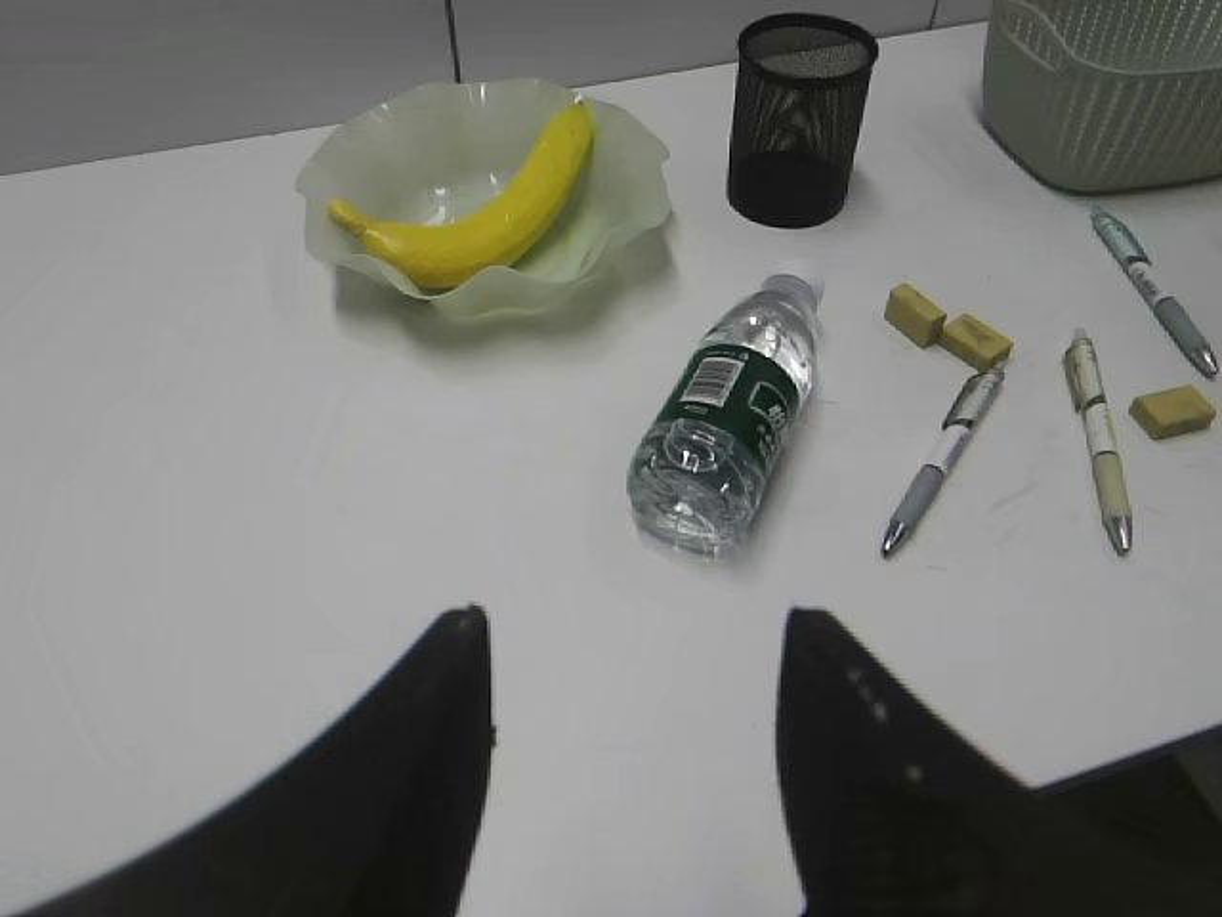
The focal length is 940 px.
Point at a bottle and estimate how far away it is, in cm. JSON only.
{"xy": [707, 457], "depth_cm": 39.0}
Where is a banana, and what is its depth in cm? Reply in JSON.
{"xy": [440, 256], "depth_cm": 52.1}
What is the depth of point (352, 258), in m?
0.501
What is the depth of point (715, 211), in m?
0.603
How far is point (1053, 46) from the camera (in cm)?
56.5
